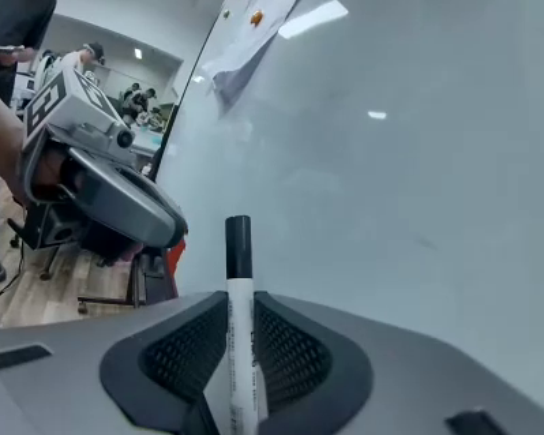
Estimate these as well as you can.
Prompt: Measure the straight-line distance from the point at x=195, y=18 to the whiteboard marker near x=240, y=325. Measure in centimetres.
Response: About 345.5 cm

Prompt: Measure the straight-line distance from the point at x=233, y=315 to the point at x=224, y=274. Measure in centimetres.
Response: About 11.0 cm

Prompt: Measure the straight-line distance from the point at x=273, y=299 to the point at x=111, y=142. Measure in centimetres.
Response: About 17.2 cm

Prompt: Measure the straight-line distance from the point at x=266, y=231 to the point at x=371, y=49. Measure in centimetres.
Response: About 15.9 cm

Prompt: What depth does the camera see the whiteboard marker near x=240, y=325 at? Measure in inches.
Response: About 4.3 in

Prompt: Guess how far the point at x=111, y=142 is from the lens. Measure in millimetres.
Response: About 134 mm

